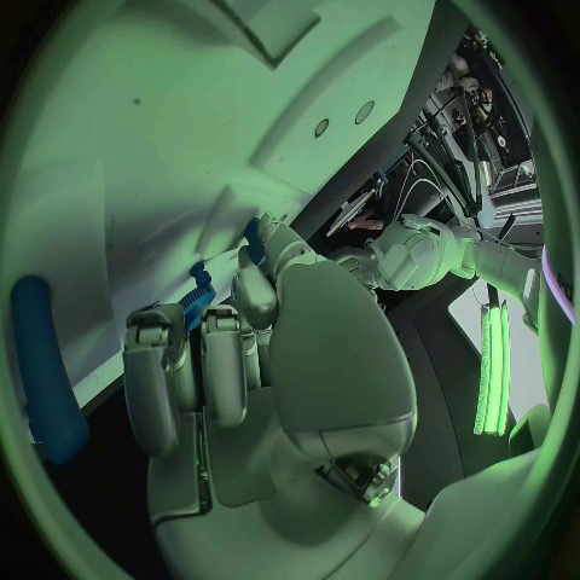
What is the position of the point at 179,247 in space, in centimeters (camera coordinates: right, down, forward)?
(-6.6, -2.1, 8.9)

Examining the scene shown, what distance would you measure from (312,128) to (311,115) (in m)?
0.01

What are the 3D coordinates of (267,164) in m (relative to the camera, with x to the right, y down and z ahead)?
(-0.010, -0.056, 0.082)

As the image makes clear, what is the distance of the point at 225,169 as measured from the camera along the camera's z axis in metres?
0.07

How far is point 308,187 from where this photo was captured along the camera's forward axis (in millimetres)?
154

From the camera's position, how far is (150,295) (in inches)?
3.75

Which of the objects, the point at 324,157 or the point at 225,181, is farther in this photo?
the point at 324,157

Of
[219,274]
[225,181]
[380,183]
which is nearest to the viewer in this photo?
[225,181]

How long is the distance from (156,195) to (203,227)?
0.05 meters

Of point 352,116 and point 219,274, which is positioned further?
point 219,274

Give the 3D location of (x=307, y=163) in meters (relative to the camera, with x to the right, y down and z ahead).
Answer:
(0.017, -0.077, 0.111)

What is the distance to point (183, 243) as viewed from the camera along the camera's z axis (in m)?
0.09

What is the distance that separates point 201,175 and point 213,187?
0.01 metres

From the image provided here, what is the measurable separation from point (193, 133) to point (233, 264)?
158 mm

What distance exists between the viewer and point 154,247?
0.07 metres

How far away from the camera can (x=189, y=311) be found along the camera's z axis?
0.514ft

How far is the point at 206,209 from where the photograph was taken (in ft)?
0.28

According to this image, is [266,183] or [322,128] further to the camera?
[266,183]

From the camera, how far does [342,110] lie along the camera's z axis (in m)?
0.08

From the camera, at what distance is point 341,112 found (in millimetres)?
79

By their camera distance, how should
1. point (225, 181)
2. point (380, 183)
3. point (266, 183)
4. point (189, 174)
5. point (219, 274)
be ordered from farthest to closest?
point (380, 183) → point (219, 274) → point (266, 183) → point (225, 181) → point (189, 174)

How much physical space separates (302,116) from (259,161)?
0.03 metres

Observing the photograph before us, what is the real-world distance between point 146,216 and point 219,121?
0.143 ft
